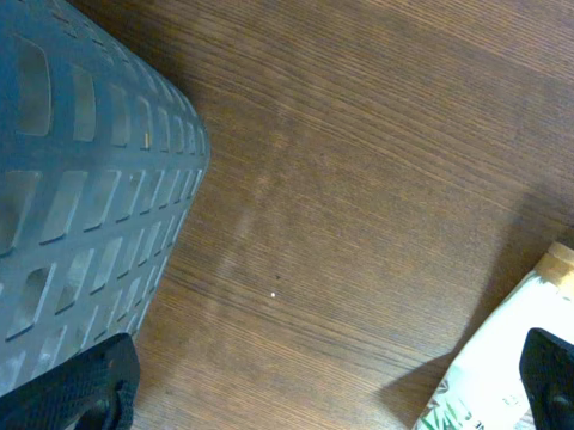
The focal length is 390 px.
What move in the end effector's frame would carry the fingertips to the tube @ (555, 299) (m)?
0.155 m to the right / 0.098 m down / 0.145 m forward
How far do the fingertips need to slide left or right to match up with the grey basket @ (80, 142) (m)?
0.081 m to the left
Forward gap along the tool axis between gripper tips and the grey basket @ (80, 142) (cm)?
~5.2 cm
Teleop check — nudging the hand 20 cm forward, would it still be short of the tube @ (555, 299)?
No
